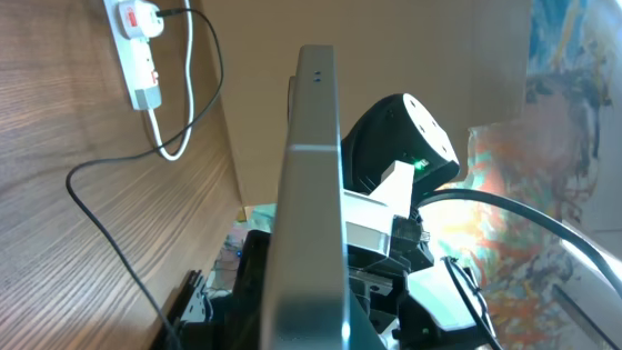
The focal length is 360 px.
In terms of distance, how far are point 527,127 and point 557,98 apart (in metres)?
0.285

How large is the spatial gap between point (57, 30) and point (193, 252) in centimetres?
44.6

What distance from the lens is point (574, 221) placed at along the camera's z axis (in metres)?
2.744

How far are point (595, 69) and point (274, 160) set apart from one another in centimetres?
259.3

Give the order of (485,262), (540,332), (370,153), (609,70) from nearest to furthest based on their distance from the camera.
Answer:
(370,153)
(609,70)
(485,262)
(540,332)

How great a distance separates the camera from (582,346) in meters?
3.094

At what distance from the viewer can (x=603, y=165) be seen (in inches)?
101.08

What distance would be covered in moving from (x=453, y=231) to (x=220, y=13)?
8.161ft

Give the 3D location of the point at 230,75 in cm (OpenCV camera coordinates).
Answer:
(-20.8, -25.8, 92.8)

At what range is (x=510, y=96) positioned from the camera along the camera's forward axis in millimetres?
912

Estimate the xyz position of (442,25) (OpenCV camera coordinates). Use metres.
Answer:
(0.314, -0.358, 0.849)

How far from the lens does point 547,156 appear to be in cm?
259.5

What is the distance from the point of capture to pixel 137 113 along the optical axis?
0.542m

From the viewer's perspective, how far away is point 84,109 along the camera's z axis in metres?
0.431

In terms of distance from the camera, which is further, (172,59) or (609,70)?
(609,70)

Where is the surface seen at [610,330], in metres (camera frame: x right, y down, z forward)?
(2.209, 1.148, 2.623)

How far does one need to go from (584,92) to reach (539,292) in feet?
5.340

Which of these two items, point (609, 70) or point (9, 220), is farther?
point (609, 70)

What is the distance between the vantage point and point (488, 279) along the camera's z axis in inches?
115.81

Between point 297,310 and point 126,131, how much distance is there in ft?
1.725

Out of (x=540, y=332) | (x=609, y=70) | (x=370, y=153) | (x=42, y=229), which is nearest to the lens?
(x=370, y=153)

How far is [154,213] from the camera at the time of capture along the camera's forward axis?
1.874 ft

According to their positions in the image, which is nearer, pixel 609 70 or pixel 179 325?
pixel 179 325
